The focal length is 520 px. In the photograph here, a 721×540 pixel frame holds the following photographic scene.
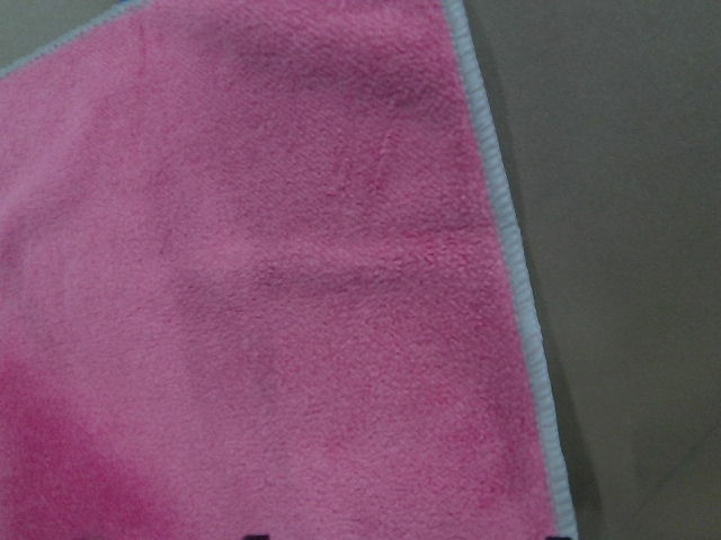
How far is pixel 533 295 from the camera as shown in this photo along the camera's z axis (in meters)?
0.158

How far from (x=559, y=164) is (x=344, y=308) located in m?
0.082

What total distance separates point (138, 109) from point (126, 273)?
0.065 metres

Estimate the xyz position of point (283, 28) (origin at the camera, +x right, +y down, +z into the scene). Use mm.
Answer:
(-26, -79, 172)

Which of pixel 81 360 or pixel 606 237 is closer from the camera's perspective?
pixel 606 237

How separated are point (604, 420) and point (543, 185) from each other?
0.237 ft

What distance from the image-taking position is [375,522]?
18.1 cm

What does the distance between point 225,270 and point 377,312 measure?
2.38 inches

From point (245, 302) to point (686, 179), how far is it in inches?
5.72

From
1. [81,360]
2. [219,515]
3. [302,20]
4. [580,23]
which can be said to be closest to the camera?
[580,23]

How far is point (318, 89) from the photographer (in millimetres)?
172

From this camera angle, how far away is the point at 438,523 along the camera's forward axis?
0.566ft

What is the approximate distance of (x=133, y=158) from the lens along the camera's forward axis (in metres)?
0.203

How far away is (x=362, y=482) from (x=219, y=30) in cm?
16.6

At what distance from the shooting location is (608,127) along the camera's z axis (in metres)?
0.146

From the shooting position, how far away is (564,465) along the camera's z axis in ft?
0.513

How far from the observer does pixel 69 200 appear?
0.218 meters

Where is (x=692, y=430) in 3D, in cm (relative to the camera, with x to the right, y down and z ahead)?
(9.3, 4.6, 14.6)

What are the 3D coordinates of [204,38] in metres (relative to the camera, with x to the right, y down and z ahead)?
(-0.056, -0.082, 0.185)

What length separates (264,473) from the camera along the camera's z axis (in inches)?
7.70

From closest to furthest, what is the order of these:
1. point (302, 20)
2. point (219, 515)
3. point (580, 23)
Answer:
point (580, 23) → point (302, 20) → point (219, 515)

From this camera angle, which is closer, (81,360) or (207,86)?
(207,86)

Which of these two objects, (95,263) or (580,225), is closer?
(580,225)
